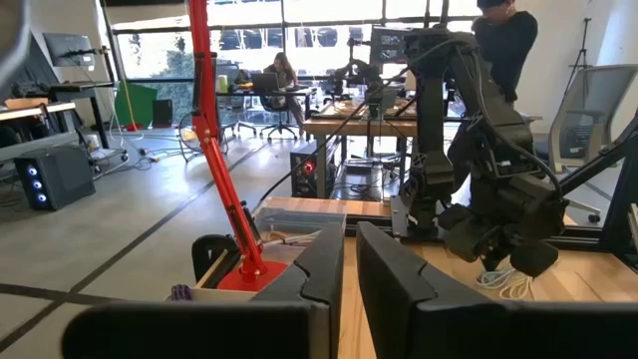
Estimate how far from the lens the point at column 84, row 261 is. Tell me briefly.
Answer:
The depth is 2.08 meters.
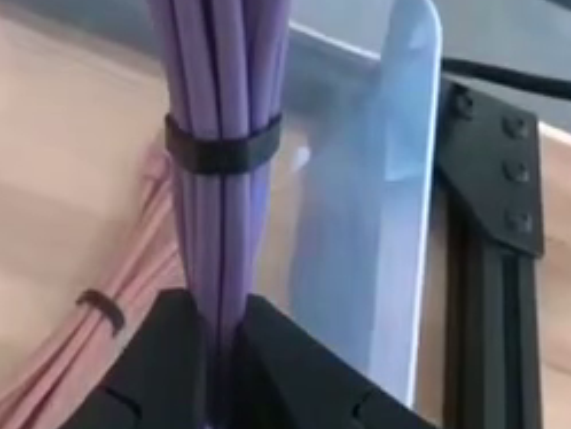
Estimate how far from the lens the point at column 246, row 326 is. Tell me briefly.
Answer:
The depth is 0.09 meters.
